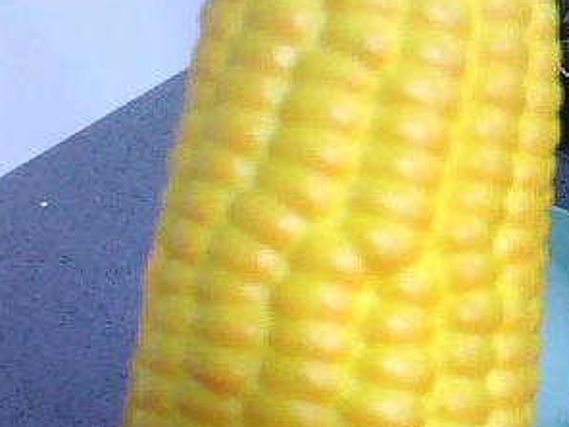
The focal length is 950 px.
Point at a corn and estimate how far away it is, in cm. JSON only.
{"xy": [331, 412], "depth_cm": 9.1}
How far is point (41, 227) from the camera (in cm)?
68.1
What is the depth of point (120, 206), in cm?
68.7
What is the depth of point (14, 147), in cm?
72.2
